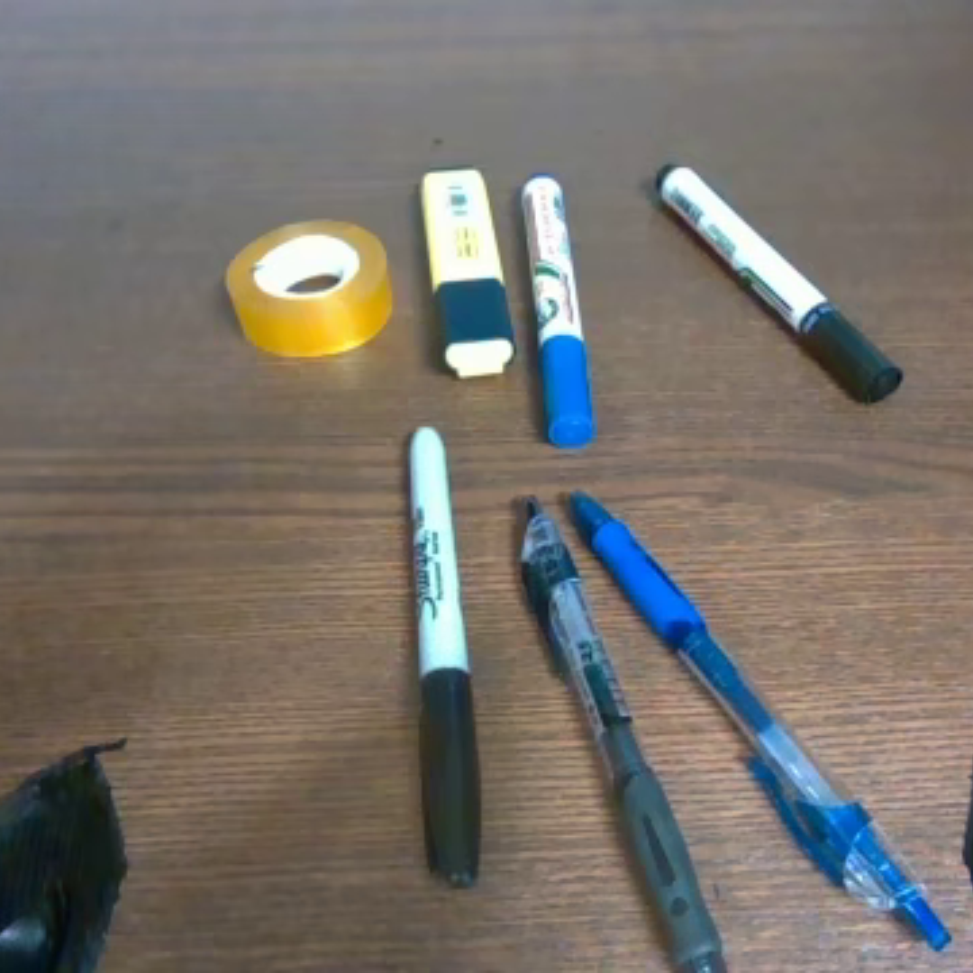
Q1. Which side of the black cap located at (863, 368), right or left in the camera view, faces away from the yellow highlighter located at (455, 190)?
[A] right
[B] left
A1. A

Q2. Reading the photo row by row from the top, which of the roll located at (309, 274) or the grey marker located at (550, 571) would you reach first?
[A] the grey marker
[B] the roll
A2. B

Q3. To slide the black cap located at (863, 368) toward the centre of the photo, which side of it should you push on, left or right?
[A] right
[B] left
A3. A

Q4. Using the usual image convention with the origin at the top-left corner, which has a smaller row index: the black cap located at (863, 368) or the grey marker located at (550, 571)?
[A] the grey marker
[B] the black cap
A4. B

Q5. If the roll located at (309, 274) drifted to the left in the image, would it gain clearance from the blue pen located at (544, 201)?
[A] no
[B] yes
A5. B

